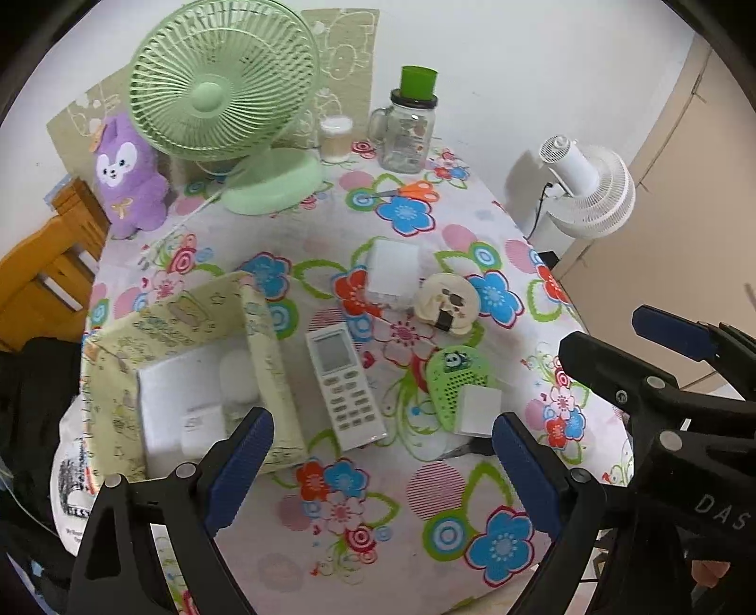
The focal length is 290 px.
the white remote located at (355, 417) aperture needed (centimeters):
4
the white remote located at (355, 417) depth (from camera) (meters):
0.25
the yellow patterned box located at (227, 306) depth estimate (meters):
0.24
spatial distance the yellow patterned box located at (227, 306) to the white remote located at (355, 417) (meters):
0.15
